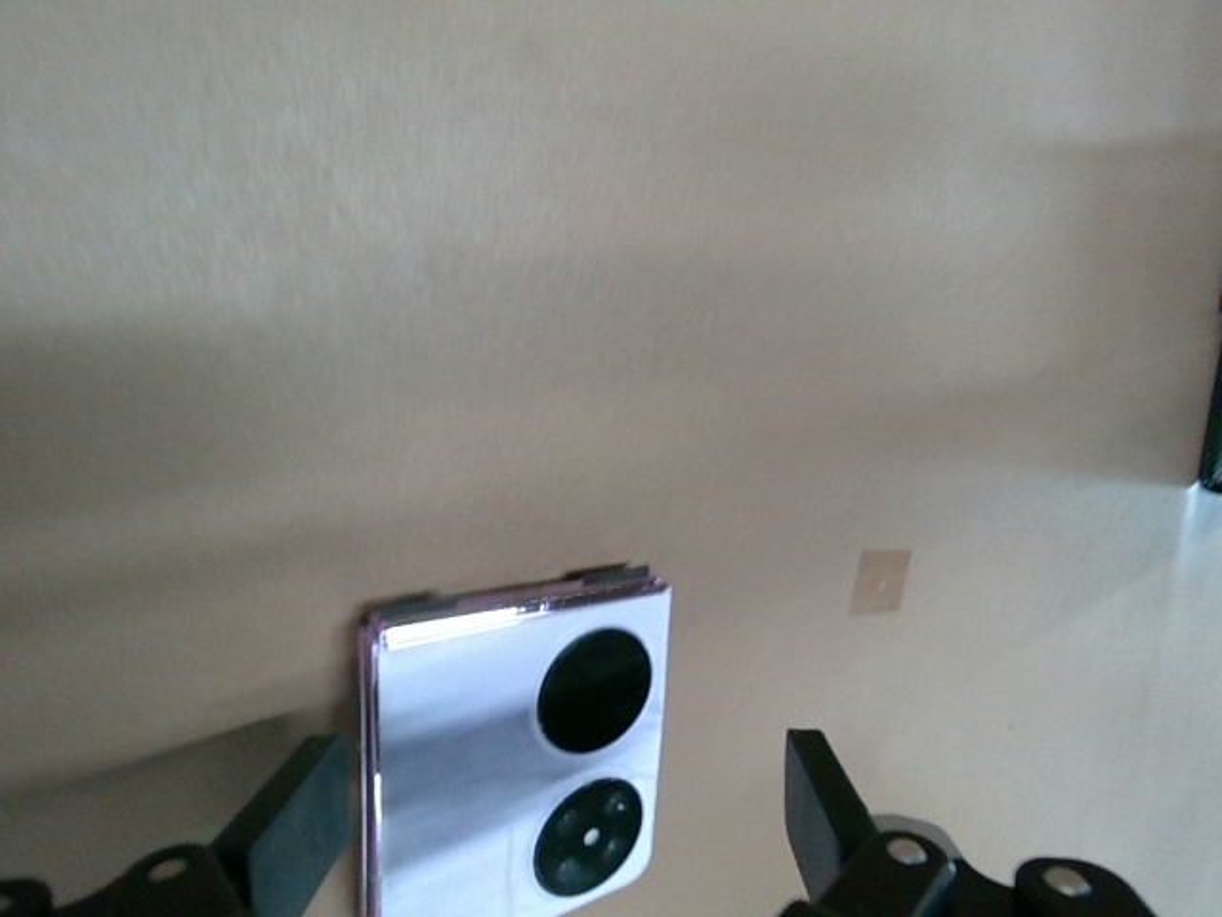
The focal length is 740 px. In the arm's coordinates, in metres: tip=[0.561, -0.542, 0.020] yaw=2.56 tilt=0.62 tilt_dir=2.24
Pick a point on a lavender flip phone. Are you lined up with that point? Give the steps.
Lavender flip phone: pixel (518, 755)
Where the gripper would land if it went straight down: (540, 716)
Error right in the picture ~ -0.007 m
Error up in the picture ~ -0.008 m
Picture right, in the arm's axes = (cos(yaw), sin(yaw)) = (cos(2.56), sin(2.56)) = (-0.836, 0.549)
Picture up, in the arm's axes = (-sin(yaw), cos(yaw)) = (-0.549, -0.836)
Move = error right * picture right + error up * picture up = -0.007 * (-0.836, 0.549) + (-0.008) * (-0.549, -0.836) = (0.010, 0.003) m
Target = tip + move = (0.561, -0.542) + (0.010, 0.003) = (0.571, -0.539) m
Length of the move = sqrt(0.010**2 + 0.003**2) = 0.010 m
Lined up (within 0.02 m)? 0.010 < 0.02, so yes
